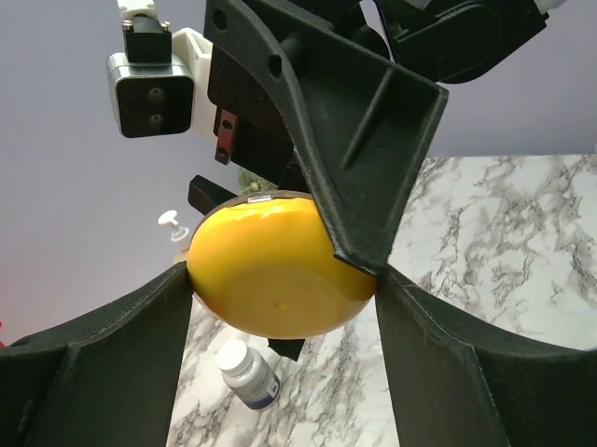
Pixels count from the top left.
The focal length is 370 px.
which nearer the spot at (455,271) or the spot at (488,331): the spot at (488,331)
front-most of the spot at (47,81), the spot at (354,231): the spot at (354,231)
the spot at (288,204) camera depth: 11.7 centimeters
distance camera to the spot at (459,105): 68.1 centimeters
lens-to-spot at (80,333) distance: 8.0 centimeters
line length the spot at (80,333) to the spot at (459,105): 73.8 centimeters
